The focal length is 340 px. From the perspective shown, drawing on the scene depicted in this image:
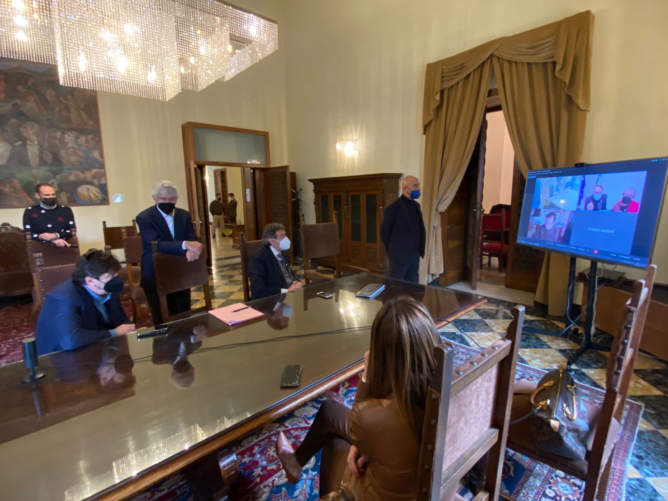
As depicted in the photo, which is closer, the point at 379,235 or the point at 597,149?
the point at 597,149

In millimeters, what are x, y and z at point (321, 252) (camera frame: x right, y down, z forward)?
(-113, 17, 3104)

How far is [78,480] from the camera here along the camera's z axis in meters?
0.75

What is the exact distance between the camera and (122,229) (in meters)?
3.96

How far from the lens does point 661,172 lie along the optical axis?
203 centimetres

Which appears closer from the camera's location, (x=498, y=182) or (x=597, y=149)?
(x=597, y=149)

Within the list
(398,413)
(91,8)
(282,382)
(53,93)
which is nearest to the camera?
(398,413)

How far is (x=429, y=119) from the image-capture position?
13.7ft

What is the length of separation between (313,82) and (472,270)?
4222 mm

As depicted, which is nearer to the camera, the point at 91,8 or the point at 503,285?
the point at 91,8

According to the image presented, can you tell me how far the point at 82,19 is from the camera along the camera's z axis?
2146 millimetres

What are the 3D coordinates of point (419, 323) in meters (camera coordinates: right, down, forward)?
(0.21, 0.18, 0.83)

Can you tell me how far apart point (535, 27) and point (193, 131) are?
4.75m

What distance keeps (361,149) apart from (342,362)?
4.52 meters

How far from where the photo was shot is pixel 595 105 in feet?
9.94

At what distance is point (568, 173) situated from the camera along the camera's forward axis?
8.52ft

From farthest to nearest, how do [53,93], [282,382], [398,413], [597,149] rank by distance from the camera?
[53,93] > [597,149] > [282,382] > [398,413]

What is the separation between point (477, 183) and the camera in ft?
13.7

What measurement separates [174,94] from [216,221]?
7.51 metres

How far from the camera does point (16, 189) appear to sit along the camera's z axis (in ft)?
13.7

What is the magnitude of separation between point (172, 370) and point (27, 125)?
15.7 feet

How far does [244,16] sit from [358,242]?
321cm

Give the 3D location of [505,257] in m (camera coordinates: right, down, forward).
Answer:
(2.87, 0.12, 5.63)
